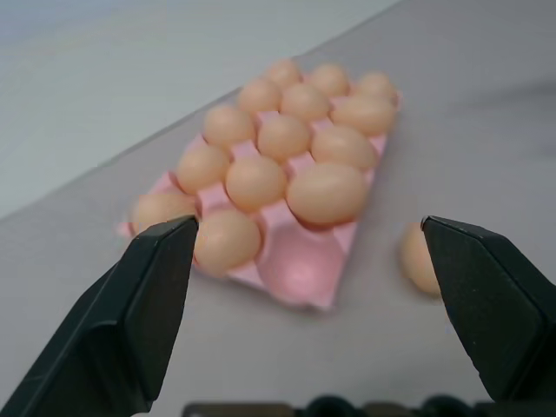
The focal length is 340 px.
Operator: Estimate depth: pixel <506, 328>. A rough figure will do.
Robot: Relative to the camera, pixel <506, 328> sits at a depth of 0.07 metres.
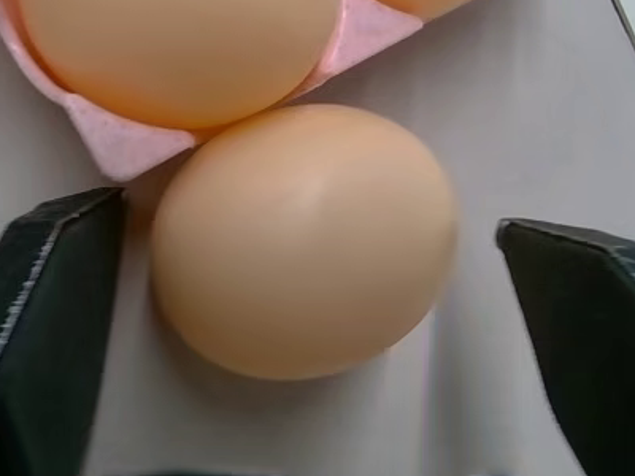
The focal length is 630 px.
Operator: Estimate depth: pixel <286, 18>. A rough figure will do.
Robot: Relative to the camera, pixel <286, 18> sits at a depth of 0.08 metres.
